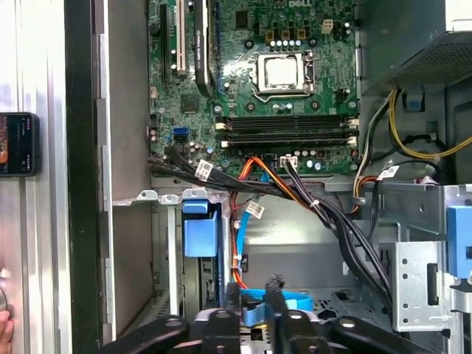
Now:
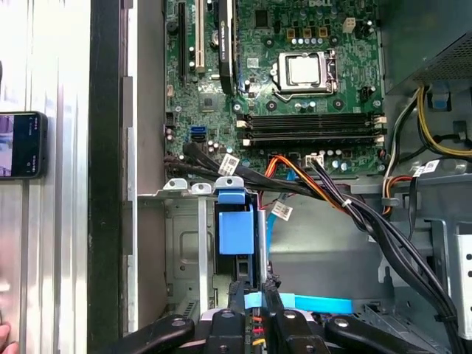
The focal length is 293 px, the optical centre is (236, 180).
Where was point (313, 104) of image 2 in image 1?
[289, 105]
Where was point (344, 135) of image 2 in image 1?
[317, 137]
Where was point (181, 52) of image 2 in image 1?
[163, 55]
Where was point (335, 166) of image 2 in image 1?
[310, 165]
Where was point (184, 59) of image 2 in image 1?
[166, 62]
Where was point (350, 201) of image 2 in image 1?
[318, 202]
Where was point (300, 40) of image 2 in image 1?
[279, 42]
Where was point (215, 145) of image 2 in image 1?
[196, 146]
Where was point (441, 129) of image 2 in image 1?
[414, 129]
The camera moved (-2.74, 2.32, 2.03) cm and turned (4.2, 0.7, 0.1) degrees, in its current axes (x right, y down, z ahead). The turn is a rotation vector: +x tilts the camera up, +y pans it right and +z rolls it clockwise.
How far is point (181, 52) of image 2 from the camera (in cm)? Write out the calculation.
Same point in image 1: (163, 55)
Lens distortion: small
Without the rotation = (163, 55) rotated by (-4.2, -0.7, -0.1) degrees = (161, 79)
Parallax in y = 79 − 52 = 27 px
Pixels from centre = 79 − 180 = -101 px
Depth = (focal length × move down − pixels from centre × move ahead) ÷ parallax = (293 × 2.32 − (-101) × 2.03) ÷ 27 = (679.76 − (-205.03)) ÷ 27 = 884.79 ÷ 27 = 32.8 cm
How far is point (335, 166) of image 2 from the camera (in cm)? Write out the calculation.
Same point in image 1: (310, 165)
Lens distortion: small
Without the rotation = (310, 165) rotated by (-4.2, -0.7, -0.1) degrees = (306, 186)
Parallax in x = 306 − 335 = -29 px
Pixels from centre = 306 − 236 = 70 px
Depth = (focal length × move right − pixels from centre × move ahead) ÷ parallax = (293 × (-2.74) − 70 × 2.03) ÷ (-29) = (-802.82 − 142.1) ÷ (-29) = -944.92 ÷ (-29) = 32.6 cm
